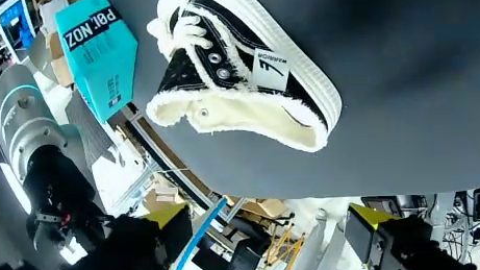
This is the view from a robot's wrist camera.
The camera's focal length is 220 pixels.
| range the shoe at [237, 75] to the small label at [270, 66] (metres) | 0.032 |
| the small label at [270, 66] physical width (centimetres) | 3.4 |
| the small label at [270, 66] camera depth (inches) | 7.5 |
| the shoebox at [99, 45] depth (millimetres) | 343 |
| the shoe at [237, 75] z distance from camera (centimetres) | 18.1 |
